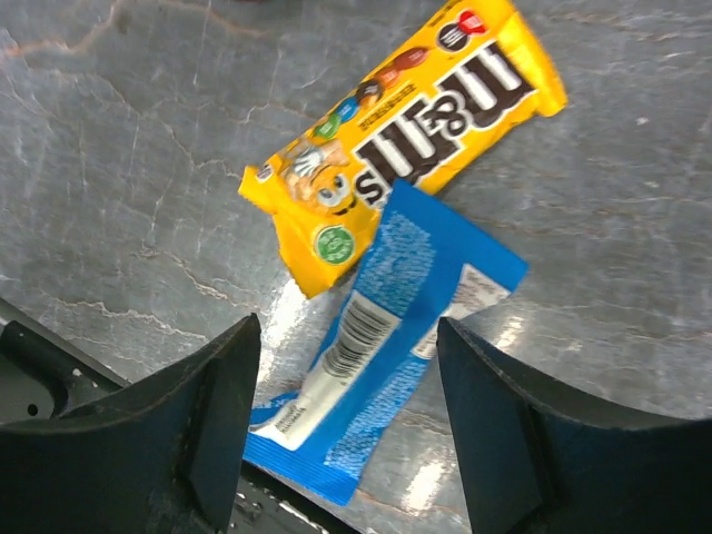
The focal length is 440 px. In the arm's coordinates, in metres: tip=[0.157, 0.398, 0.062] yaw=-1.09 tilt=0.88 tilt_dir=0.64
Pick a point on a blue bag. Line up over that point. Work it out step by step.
Blue bag: pixel (384, 350)
Spot straight below the gripper: (360, 320)
Offset right in the image ≈ 0.009 m
Offset up in the image ≈ -0.013 m
Image right, in the arm's axes = (cos(yaw), sin(yaw)) = (cos(-1.09), sin(-1.09)) = (0.462, -0.887)
Image up, in the arm's axes = (-sin(yaw), cos(yaw)) = (0.887, 0.462)
Move = offset right × image right + offset up × image up = 0.009 × (0.462, -0.887) + (-0.013) × (0.887, 0.462) = (-0.007, -0.014) m
New position = tip + move = (0.157, 0.398) + (-0.007, -0.014) = (0.150, 0.384) m
Distance to move = √((-0.007)² + (-0.014)²) = 0.016 m
Lined up before the move (within 0.02 m)? 0.016 < 0.02, so yes
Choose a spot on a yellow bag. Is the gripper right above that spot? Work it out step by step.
Yellow bag: pixel (406, 134)
Spot straight below the gripper: (360, 320)
Offset right in the image ≈ 0.019 m
Offset up in the image ≈ 0.073 m
Image right, in the arm's axes = (cos(yaw), sin(yaw)) = (cos(-1.09), sin(-1.09)) = (0.462, -0.887)
Image up, in the arm's axes = (-sin(yaw), cos(yaw)) = (0.887, 0.462)
Move = offset right × image right + offset up × image up = 0.019 × (0.462, -0.887) + 0.073 × (0.887, 0.462) = (0.074, 0.017) m
New position = tip + move = (0.157, 0.398) + (0.074, 0.017) = (0.231, 0.415) m
Distance to move = √(0.074² + 0.017²) = 0.076 m
Lined up (within 0.02 m)? 0.076 ≥ 0.02, so no
